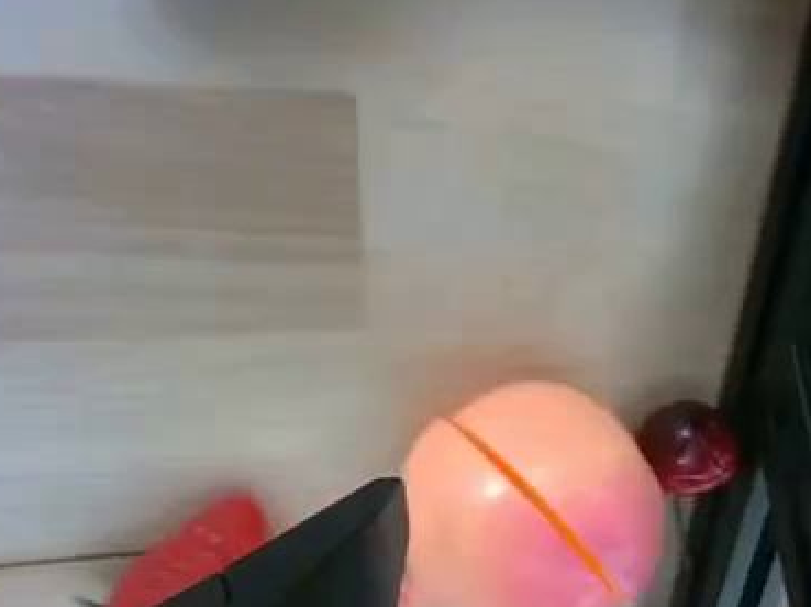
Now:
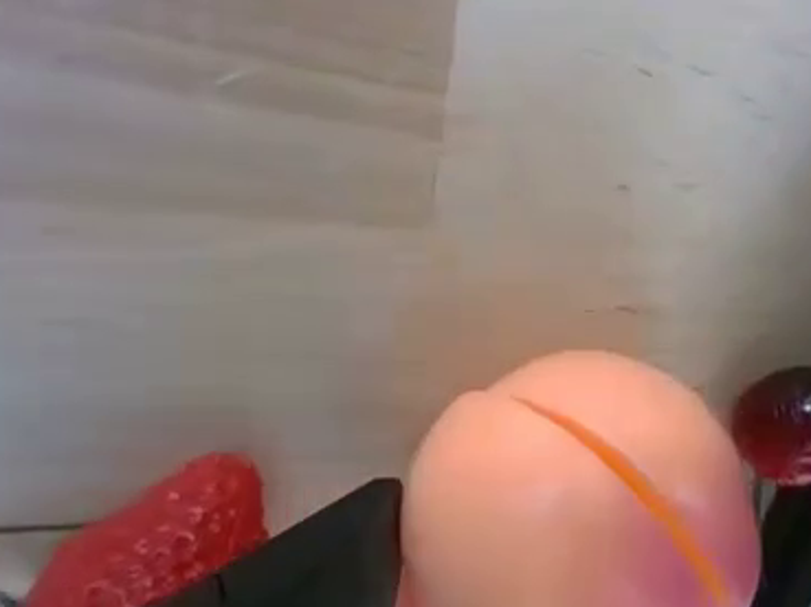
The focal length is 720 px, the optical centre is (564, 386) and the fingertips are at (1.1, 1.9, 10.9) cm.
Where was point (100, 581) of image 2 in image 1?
[149, 588]
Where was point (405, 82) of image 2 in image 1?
[330, 231]
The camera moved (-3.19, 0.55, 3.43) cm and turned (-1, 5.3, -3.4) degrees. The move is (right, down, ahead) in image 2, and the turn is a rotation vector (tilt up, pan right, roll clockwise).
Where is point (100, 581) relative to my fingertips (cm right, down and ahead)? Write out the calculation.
Match in image 1: (149, 588)
Lens distortion: small
With the camera's turn undone = (149, 588) rotated by (1, -5.3, 3.4) degrees = (45, 558)
Disparity in x = 45 − 100 = -55 px
Pixels from centre = 45 − 564 = -519 px
Depth = (focal length × move right − pixels from centre × move ahead) / disparity = (720 × (-3.19) − (-519) × 3.43) / (-55) = (-2296.8 − (-1780.17)) / (-55) = -516.63 / (-55) = 9.4 cm
Right of the camera = (x − centre x) × depth / focal length = (100 − 564) × 9.4 / 720 = -6.1 cm
Down from the camera = (y − centre y) × depth / focal length = (581 − 386) × 9.4 / 720 = 2.5 cm
Offset = (right, down, depth) − fingertips = (-6.1, 2.5, 9.4) − (1.1, 1.9, 10.9) = (-7.2, 0.6, -1.5) cm
Is that point where the fingertips would close? no
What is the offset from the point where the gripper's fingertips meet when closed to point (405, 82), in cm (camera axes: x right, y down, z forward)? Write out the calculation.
Match in image 1: (330, 231)
Lens distortion: small
With the camera's turn undone = (330, 231) rotated by (1, -5.3, 3.4) degrees = (263, 196)
Disparity in x = 263 − 405 = -142 px
Pixels from centre = 263 − 564 = -301 px
Depth = (focal length × move right − pixels from centre × move ahead) / disparity = (720 × (-3.19) − (-301) × 3.43) / (-142) = (-2296.8 − (-1032.43)) / (-142) = -1264.37 / (-142) = 8.9 cm
Right of the camera = (x − centre x) × depth / focal length = (405 − 564) × 8.9 / 720 = -2.0 cm
Down from the camera = (y − centre y) × depth / focal length = (82 − 386) × 8.9 / 720 = -3.8 cm
Offset = (right, down, depth) − fingertips = (-2.0, -3.8, 8.9) − (1.1, 1.9, 10.9) = (-3.1, -5.7, -2.0) cm
Is that point where the fingertips would close? no
